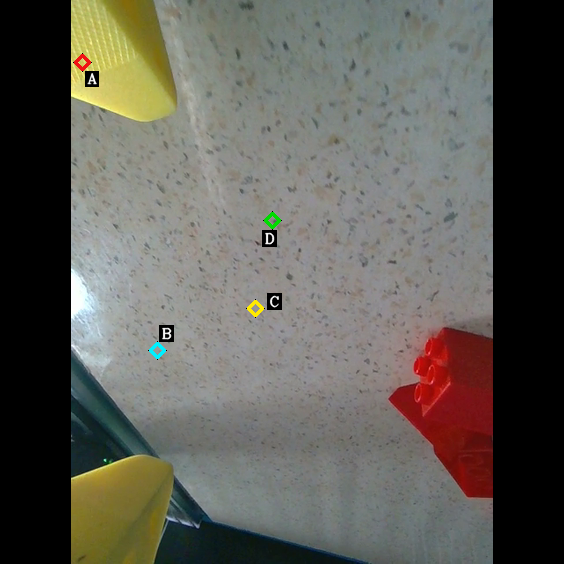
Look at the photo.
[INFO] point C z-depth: 18.8cm
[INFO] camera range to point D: 14.8cm
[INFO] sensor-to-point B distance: 24.2cm
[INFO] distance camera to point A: 7.2cm
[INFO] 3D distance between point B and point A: 20.0cm
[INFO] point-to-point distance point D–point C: 5.8cm
